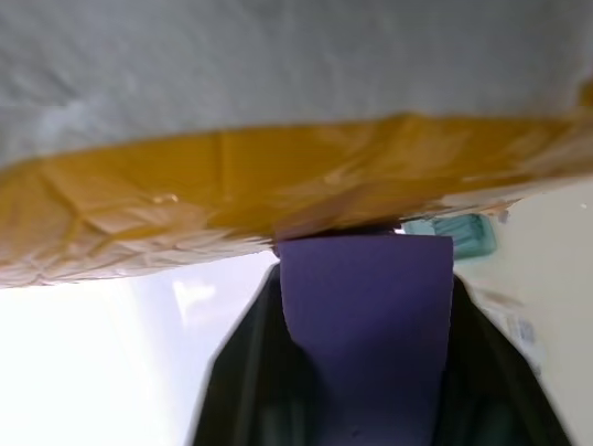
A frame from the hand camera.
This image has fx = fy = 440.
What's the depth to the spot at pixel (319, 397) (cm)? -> 6.9
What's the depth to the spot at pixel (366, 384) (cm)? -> 6.8
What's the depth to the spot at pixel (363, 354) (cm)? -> 6.7
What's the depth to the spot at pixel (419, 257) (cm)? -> 6.4
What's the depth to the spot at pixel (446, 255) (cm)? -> 6.4
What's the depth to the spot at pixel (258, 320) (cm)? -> 6.7
